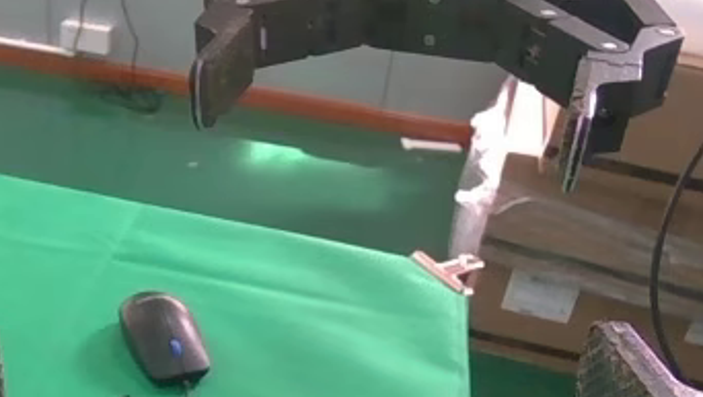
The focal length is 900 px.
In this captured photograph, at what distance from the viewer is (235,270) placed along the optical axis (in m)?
0.81

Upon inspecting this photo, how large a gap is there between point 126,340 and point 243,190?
180.8cm

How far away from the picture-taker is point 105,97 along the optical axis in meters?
2.92

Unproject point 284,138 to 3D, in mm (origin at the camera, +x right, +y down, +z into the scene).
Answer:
(-215, -181, 2820)

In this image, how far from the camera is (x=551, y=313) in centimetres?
187.9

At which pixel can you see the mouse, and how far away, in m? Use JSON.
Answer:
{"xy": [163, 336], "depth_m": 0.674}

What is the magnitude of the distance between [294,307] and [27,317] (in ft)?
0.75

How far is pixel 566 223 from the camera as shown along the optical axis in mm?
1774

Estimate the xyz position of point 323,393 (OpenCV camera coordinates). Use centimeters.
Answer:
(-2.2, 15.1, 68.2)

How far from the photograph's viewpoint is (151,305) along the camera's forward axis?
699 millimetres

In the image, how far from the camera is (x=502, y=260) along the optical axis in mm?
1838

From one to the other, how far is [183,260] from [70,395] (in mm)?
210

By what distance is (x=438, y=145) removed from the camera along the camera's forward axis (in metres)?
2.92

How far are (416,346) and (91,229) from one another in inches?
12.97

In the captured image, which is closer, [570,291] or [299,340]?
[299,340]

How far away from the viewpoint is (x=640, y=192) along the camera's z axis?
1.70 meters
